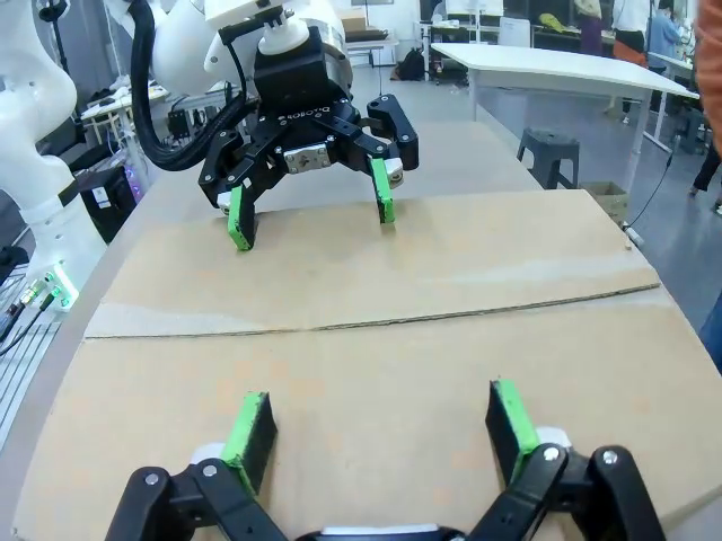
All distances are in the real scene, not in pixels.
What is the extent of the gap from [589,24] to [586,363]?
17.078 feet

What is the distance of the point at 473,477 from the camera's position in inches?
4.85

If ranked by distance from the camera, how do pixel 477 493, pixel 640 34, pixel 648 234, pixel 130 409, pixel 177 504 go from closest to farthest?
pixel 177 504 → pixel 477 493 → pixel 130 409 → pixel 648 234 → pixel 640 34

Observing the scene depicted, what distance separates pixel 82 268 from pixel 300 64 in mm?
555

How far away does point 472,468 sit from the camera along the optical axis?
126 millimetres

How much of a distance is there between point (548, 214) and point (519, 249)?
0.048 metres

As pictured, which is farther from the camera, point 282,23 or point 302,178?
point 302,178

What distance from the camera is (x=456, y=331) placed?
0.572 ft

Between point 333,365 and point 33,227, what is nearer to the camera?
point 333,365

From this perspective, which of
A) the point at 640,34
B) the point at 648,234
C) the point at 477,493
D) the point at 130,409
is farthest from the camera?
the point at 640,34

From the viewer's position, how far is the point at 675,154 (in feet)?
8.718

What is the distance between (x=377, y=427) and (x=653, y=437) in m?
0.109

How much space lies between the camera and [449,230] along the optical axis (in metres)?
0.230

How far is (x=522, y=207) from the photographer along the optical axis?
0.245 metres

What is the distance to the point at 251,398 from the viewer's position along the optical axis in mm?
127

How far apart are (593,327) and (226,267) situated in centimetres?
19.3

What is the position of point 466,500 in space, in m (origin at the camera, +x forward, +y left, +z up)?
(0.117, -0.034, -0.072)

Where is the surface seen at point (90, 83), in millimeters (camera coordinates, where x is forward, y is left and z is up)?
(2718, 2361, 1704)

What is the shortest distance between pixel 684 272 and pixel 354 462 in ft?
6.925

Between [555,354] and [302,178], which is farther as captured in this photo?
[302,178]

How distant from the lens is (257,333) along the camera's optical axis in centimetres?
18.0

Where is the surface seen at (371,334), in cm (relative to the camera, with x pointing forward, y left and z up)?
(17.7, -0.4, -2.4)

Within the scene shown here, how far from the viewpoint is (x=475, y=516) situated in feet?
0.367
